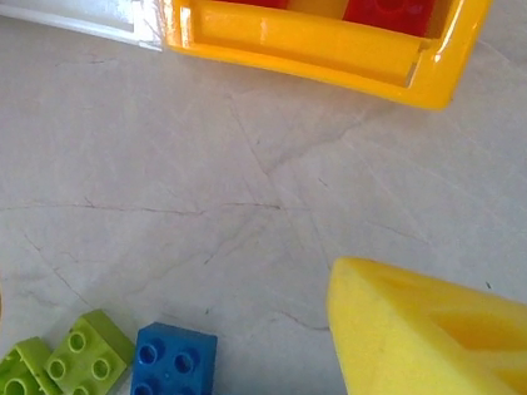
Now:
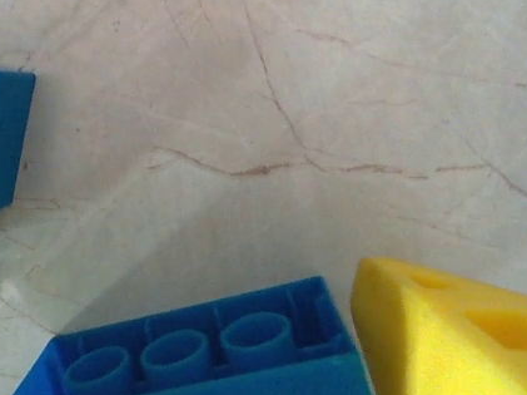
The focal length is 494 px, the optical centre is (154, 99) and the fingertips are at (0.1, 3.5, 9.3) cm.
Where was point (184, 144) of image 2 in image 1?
[289, 310]
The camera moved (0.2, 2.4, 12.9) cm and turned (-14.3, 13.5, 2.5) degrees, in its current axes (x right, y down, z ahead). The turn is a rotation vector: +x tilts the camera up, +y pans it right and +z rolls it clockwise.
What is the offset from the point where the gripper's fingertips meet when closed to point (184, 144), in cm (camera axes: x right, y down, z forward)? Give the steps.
Same point in image 1: (289, 310)
Lens distortion: small, but the shift is too small to rely on once the turn is undone
Estimated depth ≈ 10.9 cm
Right of the camera = (x - centre x) × depth / focal length = (184 - 154) × 10.9 / 494 = 0.7 cm
Down from the camera = (y - centre y) × depth / focal length = (144 - 99) × 10.9 / 494 = 1.0 cm
From the fingertips = (right, down, depth) - fingertips = (0.7, 1.0, 10.9) - (0.1, 3.5, 9.3) = (0.6, -2.5, 1.6) cm
If I closed now, would that point be between the fingertips? no
